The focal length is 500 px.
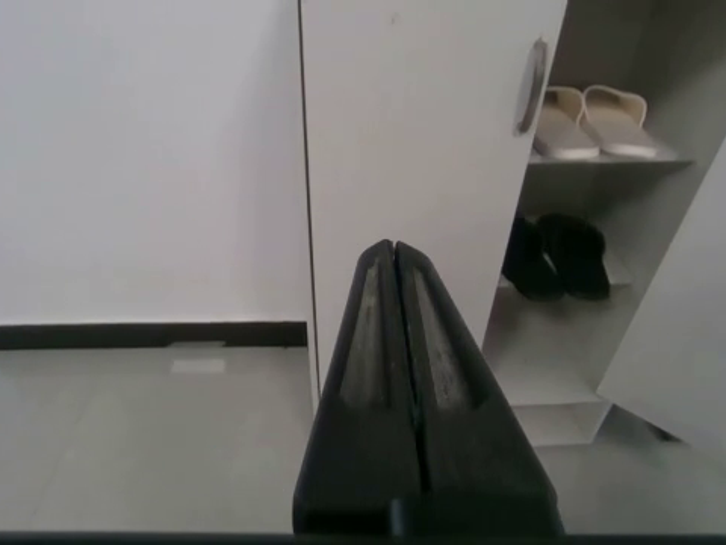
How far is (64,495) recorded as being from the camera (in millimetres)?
782

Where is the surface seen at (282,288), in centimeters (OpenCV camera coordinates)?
(-16.0, 3.2, 96.5)

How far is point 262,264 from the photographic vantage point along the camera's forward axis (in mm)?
926

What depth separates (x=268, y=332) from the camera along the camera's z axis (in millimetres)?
1024

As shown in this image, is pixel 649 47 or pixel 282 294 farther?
pixel 282 294

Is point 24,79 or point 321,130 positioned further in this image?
point 24,79

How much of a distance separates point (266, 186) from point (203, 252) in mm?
185

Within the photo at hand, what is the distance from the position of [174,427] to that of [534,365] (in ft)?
2.185

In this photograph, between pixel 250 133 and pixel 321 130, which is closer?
pixel 321 130

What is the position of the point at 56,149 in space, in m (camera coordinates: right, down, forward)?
(-0.489, -0.197, 0.767)

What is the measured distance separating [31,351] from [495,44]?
1.065m

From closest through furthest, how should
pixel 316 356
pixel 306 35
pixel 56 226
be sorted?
1. pixel 306 35
2. pixel 316 356
3. pixel 56 226

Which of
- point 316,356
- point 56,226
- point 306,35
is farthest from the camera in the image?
point 56,226

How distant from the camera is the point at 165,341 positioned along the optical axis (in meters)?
1.020

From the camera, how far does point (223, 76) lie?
719 mm

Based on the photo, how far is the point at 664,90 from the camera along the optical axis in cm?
66.8

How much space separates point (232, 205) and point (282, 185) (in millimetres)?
96

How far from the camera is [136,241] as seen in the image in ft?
2.881

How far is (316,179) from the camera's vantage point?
508 millimetres

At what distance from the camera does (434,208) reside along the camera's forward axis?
21.61 inches

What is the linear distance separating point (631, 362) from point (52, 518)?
36.99 inches

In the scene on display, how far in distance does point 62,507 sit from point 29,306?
1.325 ft

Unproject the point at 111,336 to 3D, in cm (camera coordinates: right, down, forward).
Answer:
(-52.6, 13.4, 100.4)
